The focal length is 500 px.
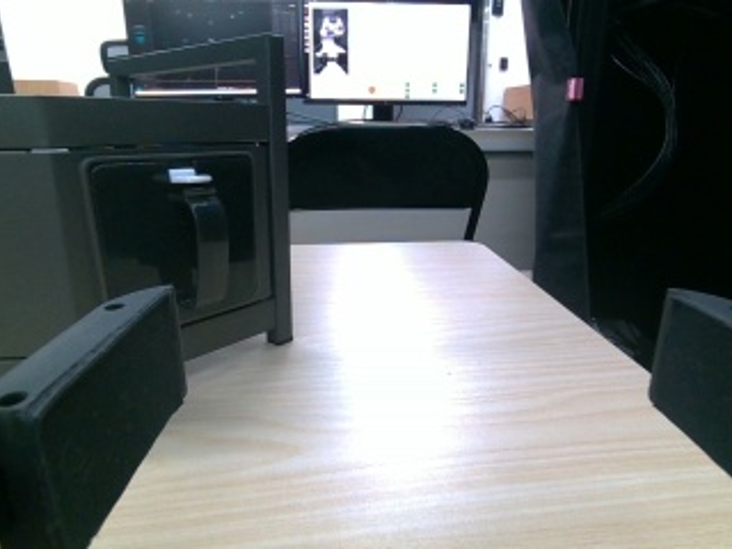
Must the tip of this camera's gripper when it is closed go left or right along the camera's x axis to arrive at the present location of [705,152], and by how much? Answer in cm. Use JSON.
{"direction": "right", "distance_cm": 80.3}

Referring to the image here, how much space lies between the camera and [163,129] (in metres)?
0.140

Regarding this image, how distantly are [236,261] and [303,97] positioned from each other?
190.0 cm

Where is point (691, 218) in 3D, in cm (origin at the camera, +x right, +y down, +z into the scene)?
(80.1, -13.8, 120.7)

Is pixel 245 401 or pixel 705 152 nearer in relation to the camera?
pixel 245 401

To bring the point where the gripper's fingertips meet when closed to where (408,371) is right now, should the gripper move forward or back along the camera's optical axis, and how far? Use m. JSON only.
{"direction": "forward", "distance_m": 0.066}

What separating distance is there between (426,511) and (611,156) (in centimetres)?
146.4

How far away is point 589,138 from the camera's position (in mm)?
1337

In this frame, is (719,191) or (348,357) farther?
(719,191)

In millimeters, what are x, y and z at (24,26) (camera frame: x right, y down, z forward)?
(-2146, -1560, 3124)

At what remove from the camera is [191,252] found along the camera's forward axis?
0.476 ft

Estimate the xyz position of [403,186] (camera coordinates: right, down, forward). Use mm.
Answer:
(62, -144, 813)

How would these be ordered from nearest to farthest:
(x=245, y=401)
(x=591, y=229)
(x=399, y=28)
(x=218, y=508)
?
(x=218, y=508) → (x=245, y=401) → (x=591, y=229) → (x=399, y=28)

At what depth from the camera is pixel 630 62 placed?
131.6cm

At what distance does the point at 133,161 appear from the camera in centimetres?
13.2

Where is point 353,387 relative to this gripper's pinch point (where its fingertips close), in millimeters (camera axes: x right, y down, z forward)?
(-14, 31, 54)

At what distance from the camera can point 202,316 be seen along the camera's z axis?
0.164 metres

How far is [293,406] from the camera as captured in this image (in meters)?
0.155

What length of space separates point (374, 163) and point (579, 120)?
2.636 ft

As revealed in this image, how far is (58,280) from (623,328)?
1.540 m

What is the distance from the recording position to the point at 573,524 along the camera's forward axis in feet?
0.358

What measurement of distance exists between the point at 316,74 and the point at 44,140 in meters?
1.922

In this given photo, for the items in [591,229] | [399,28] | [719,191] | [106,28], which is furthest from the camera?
[106,28]

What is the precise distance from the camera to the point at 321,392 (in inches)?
6.43

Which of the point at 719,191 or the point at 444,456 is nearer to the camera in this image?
the point at 444,456

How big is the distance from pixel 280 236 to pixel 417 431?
0.271 ft

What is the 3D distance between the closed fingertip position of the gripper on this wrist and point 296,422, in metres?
0.059
